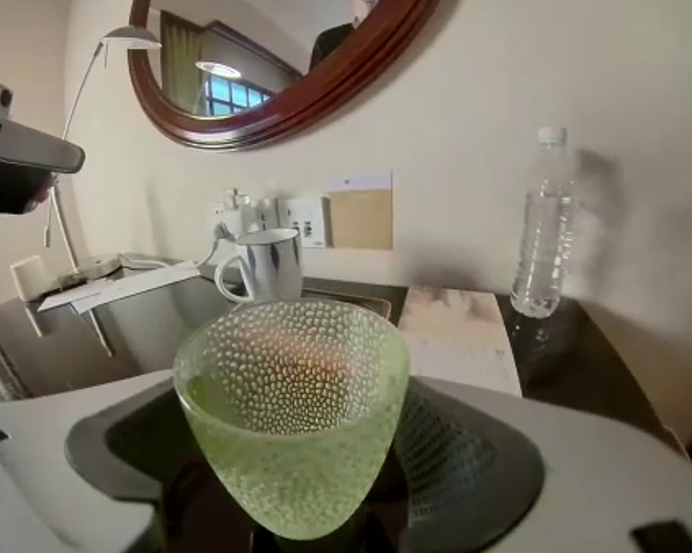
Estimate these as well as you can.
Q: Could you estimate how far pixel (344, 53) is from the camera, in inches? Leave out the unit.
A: 10.5
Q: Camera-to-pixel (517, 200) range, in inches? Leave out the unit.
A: 12.1
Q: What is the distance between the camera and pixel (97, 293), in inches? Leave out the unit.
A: 13.9
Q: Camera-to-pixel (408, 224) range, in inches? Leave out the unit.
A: 14.5
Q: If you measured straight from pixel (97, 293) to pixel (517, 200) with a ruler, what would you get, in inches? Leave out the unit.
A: 30.0
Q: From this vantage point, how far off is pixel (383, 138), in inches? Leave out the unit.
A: 12.9
